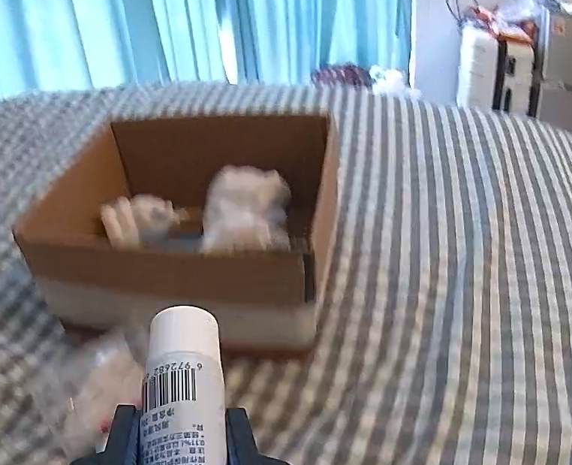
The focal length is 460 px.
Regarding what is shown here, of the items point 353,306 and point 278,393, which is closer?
point 278,393

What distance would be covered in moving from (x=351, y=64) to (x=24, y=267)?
2180 millimetres

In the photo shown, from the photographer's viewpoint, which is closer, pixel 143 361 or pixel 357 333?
pixel 143 361

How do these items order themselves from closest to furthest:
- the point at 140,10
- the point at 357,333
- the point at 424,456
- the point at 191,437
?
the point at 191,437 < the point at 424,456 < the point at 357,333 < the point at 140,10

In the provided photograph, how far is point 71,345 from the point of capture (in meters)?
0.348

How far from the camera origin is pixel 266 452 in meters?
0.275

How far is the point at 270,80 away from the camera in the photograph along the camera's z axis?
2.398 metres

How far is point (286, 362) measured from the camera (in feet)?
1.095

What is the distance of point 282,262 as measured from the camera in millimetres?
270

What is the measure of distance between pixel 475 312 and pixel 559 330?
77 mm

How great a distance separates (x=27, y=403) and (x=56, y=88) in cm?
108.1

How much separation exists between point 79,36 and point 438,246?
3.915ft

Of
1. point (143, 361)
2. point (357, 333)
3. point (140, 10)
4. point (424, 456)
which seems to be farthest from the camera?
point (140, 10)

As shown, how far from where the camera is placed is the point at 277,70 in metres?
2.369

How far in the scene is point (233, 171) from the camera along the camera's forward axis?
417 mm

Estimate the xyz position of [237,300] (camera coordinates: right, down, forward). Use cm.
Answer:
(-3.1, 4.4, 29.4)

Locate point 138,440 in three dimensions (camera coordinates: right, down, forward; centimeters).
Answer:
(-3.3, 4.7, 9.4)

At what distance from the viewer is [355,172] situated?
1.700 ft

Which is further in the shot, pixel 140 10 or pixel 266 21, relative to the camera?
pixel 266 21

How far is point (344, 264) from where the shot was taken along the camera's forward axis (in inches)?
16.25

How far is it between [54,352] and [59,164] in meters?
0.318

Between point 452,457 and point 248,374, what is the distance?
0.158 meters

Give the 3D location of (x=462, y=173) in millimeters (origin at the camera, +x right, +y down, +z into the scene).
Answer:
(201, -70, 498)
